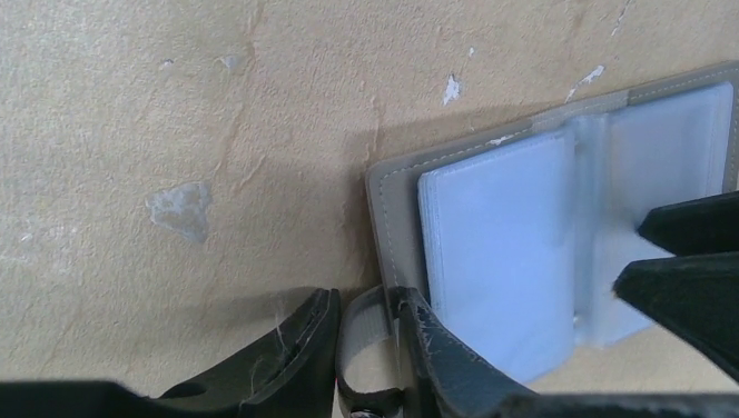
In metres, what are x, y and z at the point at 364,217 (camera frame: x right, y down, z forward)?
(-0.001, 0.003, 0.149)

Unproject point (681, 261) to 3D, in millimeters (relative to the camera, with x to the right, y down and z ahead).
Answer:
(89, 15, 131)

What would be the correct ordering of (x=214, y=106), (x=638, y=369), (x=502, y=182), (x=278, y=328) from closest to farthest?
(x=278, y=328) < (x=214, y=106) < (x=502, y=182) < (x=638, y=369)

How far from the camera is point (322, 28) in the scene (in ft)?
0.421

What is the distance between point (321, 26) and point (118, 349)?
0.107 meters

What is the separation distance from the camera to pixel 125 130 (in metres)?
0.122

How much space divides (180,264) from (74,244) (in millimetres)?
26

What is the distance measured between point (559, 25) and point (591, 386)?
16.0cm

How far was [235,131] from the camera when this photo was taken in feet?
0.426

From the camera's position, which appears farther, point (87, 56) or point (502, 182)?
point (502, 182)

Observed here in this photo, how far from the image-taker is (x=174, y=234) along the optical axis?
0.438 feet

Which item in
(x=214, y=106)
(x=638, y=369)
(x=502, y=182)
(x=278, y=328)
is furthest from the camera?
(x=638, y=369)

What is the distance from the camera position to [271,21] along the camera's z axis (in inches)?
4.88

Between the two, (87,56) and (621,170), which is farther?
(621,170)

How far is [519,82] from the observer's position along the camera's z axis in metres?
0.151

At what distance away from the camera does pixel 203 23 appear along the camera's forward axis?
4.71 inches

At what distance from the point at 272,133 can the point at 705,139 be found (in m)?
0.162

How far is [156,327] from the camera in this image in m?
0.140

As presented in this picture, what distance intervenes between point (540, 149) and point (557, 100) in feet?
0.061

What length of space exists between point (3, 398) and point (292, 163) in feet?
0.352

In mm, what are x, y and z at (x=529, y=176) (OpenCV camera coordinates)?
(53, -11, 155)

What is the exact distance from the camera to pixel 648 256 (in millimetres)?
180

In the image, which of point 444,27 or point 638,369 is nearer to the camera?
point 444,27
